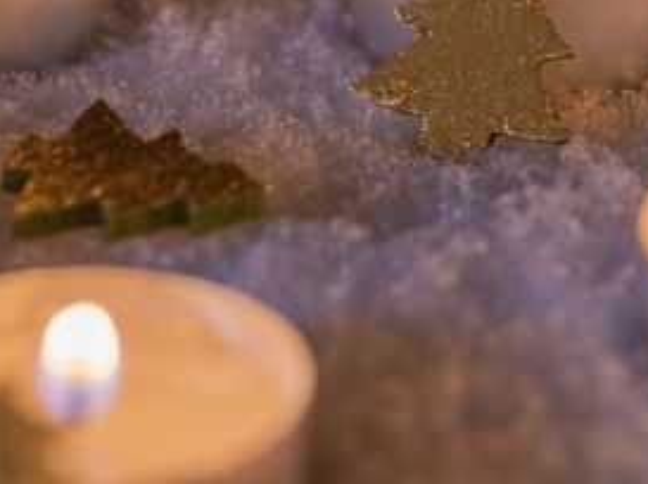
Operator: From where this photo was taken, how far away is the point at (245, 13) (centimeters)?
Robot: 33.7
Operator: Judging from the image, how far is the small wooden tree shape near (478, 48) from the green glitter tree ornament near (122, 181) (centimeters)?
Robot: 3.7
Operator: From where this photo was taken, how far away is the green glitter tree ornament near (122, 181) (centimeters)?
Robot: 30.3
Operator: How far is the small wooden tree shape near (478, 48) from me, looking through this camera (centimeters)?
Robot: 31.4
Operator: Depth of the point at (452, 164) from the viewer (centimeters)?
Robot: 31.2
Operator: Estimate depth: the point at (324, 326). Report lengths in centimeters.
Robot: 28.7
